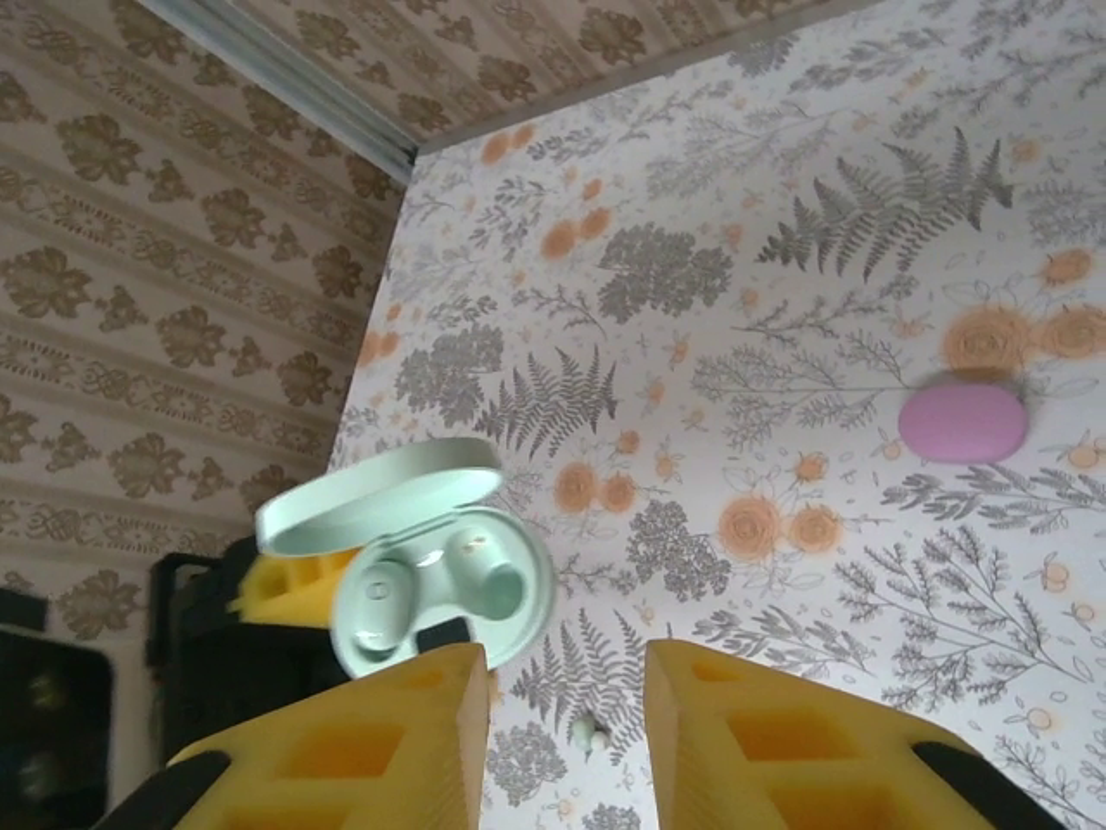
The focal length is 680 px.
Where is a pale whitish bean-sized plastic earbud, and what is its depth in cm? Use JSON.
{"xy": [386, 604], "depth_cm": 16.5}
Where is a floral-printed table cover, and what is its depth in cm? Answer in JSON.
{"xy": [685, 286], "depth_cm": 52.2}
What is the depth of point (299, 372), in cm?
81.2
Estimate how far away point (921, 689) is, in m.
0.350
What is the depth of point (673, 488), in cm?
47.9
